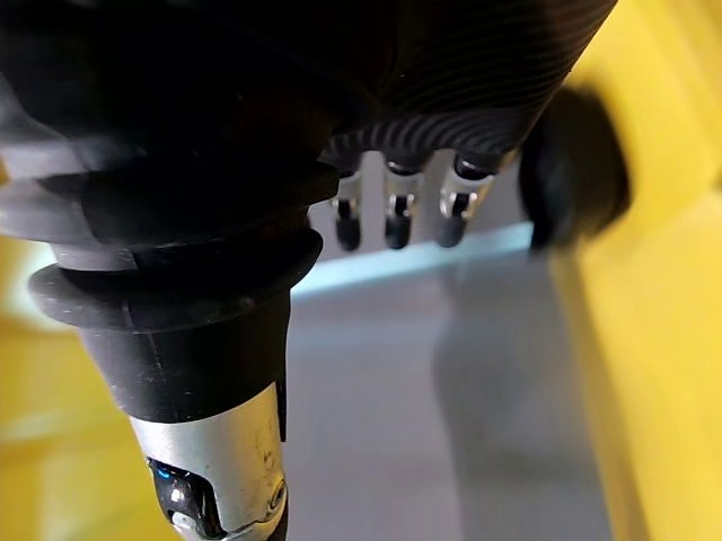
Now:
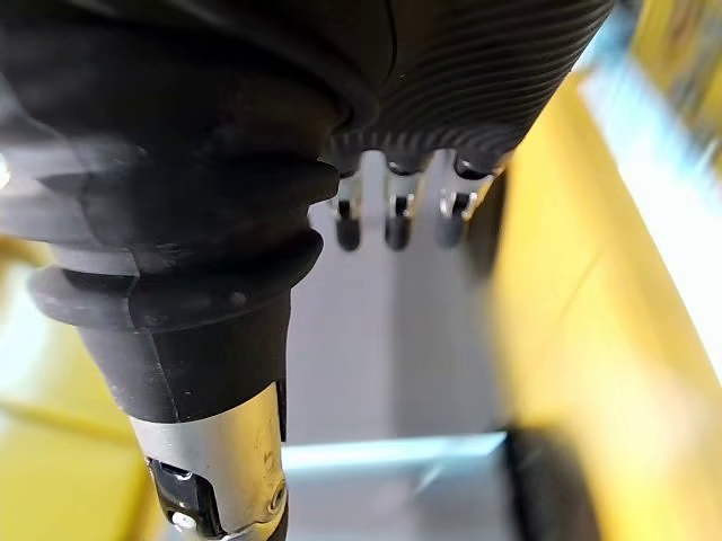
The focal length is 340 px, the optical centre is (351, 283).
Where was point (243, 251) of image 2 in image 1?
on the gripper
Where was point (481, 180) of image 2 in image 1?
on the gripper
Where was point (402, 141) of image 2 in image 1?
on the gripper
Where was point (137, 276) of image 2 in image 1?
on the gripper
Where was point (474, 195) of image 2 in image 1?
on the gripper
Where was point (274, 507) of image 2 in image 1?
on the gripper
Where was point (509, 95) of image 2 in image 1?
on the gripper
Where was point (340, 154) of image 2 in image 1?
on the gripper
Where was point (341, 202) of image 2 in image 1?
on the gripper
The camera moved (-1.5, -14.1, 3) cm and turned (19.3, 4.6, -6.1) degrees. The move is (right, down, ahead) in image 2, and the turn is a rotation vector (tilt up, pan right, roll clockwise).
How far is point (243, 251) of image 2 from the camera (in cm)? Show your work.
In image 1: it moves with the camera, so can't triangulate
Depth by eye: about 6.2 cm
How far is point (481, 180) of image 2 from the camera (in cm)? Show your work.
In image 1: it moves with the camera, so can't triangulate
Depth by eye: about 14.9 cm
